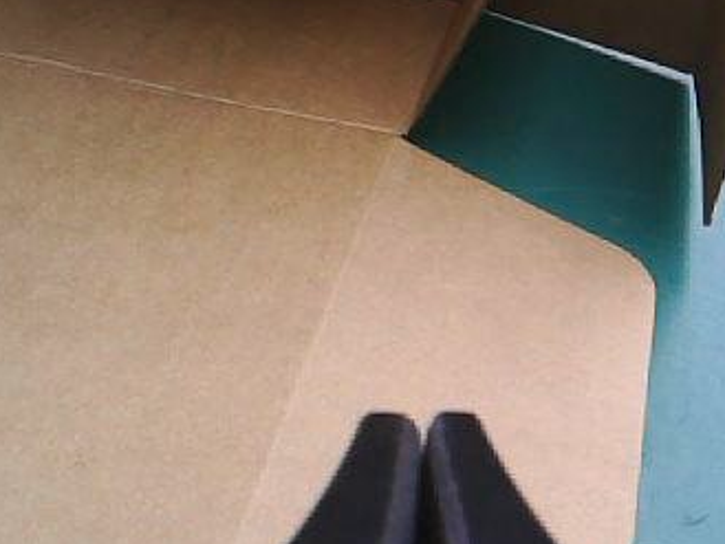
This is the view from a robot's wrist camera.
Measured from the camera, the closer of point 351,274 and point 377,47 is point 351,274.
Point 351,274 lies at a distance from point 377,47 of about 12.0 centimeters.
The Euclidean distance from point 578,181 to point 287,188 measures 10.3 centimeters.
